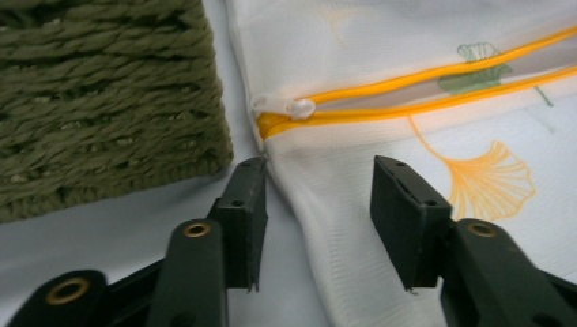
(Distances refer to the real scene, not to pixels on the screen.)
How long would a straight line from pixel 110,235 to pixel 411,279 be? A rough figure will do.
10 cm
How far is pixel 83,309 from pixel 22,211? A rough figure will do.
7 cm
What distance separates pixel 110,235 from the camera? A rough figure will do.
10 cm
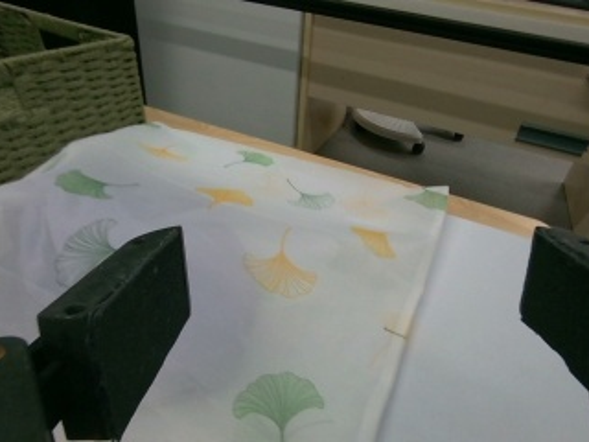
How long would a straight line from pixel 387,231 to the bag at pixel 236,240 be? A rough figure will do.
15 cm
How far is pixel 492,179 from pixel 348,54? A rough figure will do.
85 cm
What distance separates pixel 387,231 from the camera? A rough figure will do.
39 cm
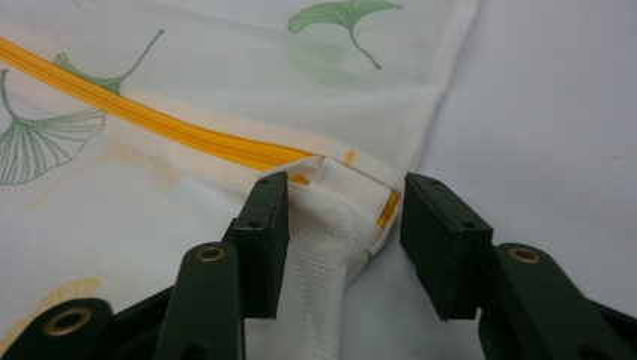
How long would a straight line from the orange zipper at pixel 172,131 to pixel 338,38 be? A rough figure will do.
10 cm
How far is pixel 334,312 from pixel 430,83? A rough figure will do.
11 cm
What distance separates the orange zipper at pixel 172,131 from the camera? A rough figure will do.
14 cm
